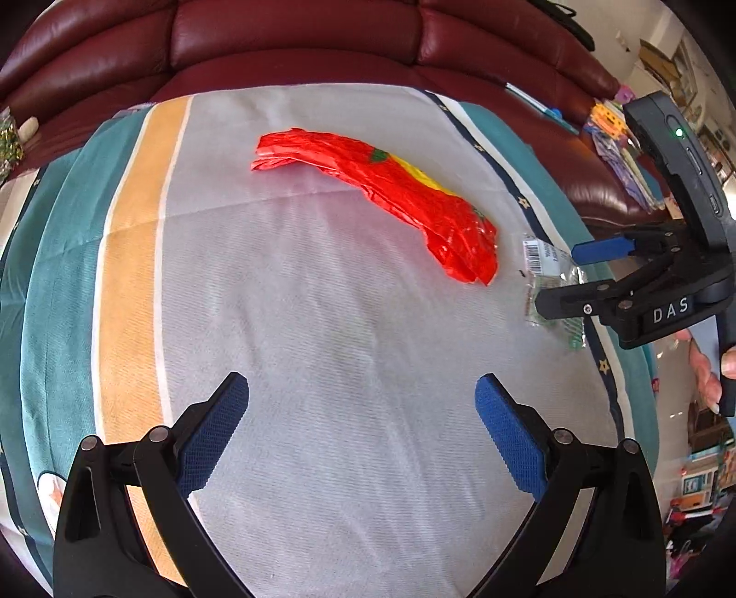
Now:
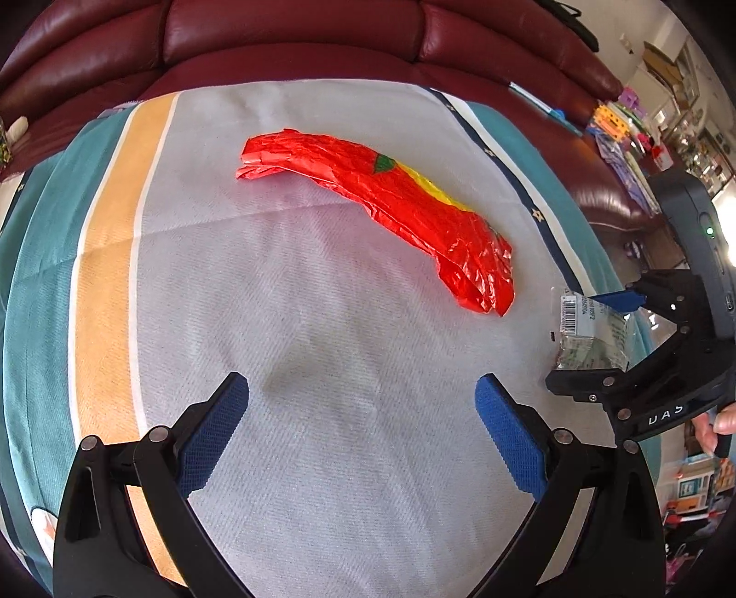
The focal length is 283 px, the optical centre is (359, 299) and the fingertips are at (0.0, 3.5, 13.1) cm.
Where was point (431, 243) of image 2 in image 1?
[419, 220]
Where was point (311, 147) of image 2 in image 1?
[316, 142]
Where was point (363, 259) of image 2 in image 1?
[362, 236]
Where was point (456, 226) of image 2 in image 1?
[442, 207]
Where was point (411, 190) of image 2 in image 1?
[402, 177]
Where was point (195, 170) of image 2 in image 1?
[211, 164]
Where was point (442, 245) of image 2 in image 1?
[429, 221]
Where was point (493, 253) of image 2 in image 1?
[477, 230]
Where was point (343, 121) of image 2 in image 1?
[343, 121]
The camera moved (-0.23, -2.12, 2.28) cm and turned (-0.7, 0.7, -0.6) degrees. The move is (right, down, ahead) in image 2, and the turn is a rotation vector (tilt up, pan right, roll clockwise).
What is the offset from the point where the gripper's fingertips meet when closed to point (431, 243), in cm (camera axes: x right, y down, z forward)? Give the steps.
Same point in image 1: (419, 220)
Lens distortion: too large to triangulate
Estimated depth ~ 13.8 cm
Right of the camera = (x - centre x) * depth / focal length = (431 - 359) * 13.8 / 283 = 3.5 cm
Down from the camera = (y - centre y) * depth / focal length = (243 - 299) * 13.8 / 283 = -2.7 cm
Offset = (right, down, depth) - fingertips = (3.5, -2.7, 13.8) - (0.0, 3.5, 13.1) = (3.5, -6.2, 0.7) cm
Is that point where the fingertips would close? no
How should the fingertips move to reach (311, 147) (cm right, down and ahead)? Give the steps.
Same point in image 1: (316, 142)
Lens distortion: too large to triangulate
Estimated depth ~ 14.2 cm
Right of the camera ~ -2.8 cm
Down from the camera ~ -8.6 cm
Offset = (right, down, depth) - fingertips = (-2.8, -8.6, 14.2) - (0.0, 3.5, 13.1) = (-2.8, -12.1, 1.1) cm
Is that point where the fingertips would close? no
